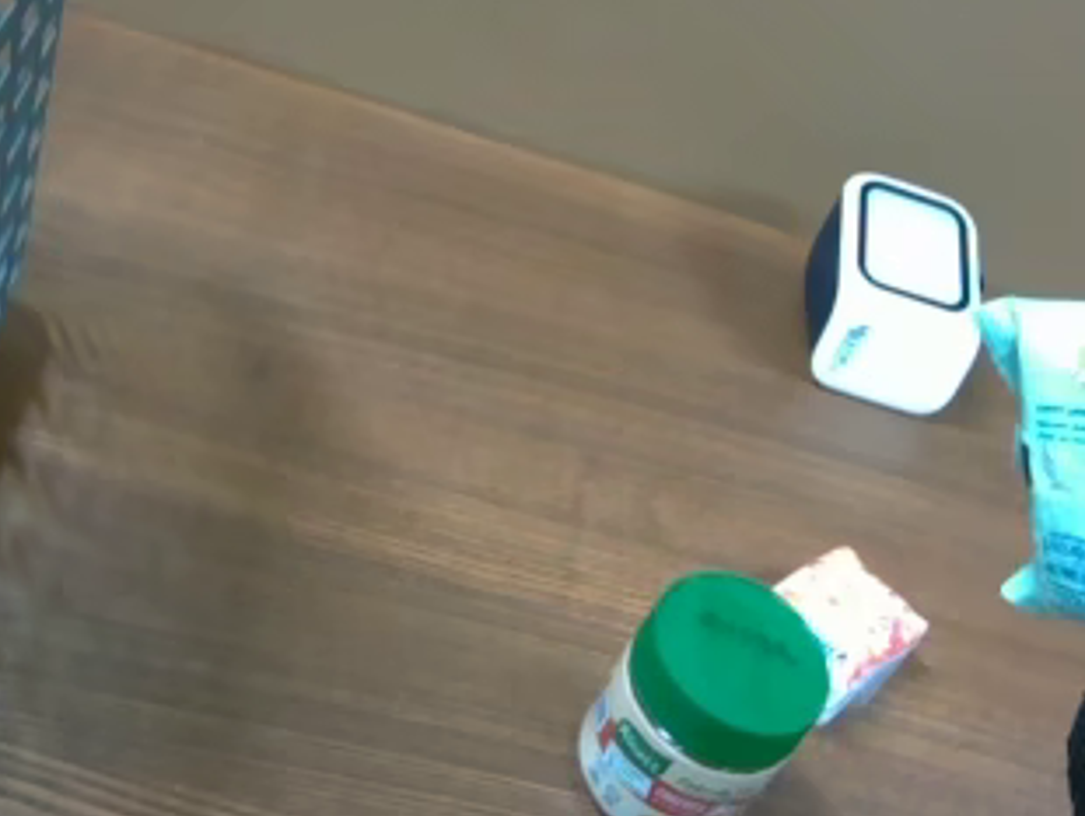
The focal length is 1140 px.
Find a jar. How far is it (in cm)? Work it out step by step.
Position in the image: (708, 709)
Opposite edges: (625, 654), (774, 770)
Size in the image = √((774 − 625)² + (770 − 654)²) = 189 px
True size ≈ 6.1 cm
Distance from the camera = focal length × true size / size in the image = 1140 × 6.1 / 189 = 36.8 cm
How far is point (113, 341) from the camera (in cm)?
53.7
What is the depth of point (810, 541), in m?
0.566
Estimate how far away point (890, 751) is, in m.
0.480
